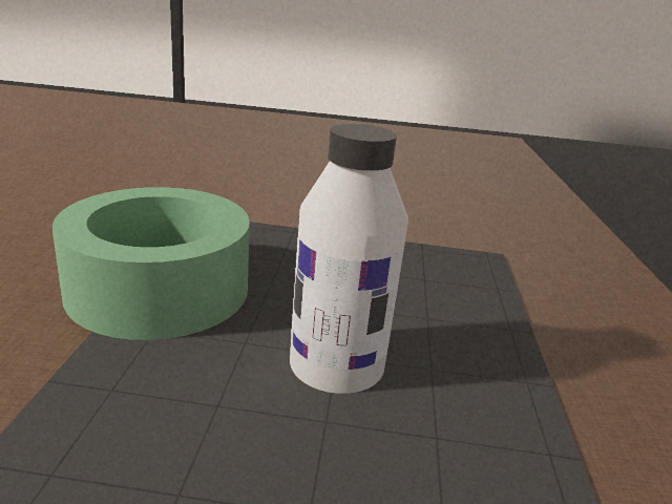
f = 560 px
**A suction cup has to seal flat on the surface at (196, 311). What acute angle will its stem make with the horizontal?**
0°.

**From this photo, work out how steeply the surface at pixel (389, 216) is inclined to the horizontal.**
63°.

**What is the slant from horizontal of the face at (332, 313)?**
90°.

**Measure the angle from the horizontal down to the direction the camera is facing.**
26°.

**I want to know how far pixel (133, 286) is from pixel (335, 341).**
111 millimetres.

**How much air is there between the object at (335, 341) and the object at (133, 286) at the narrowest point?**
48 millimetres.

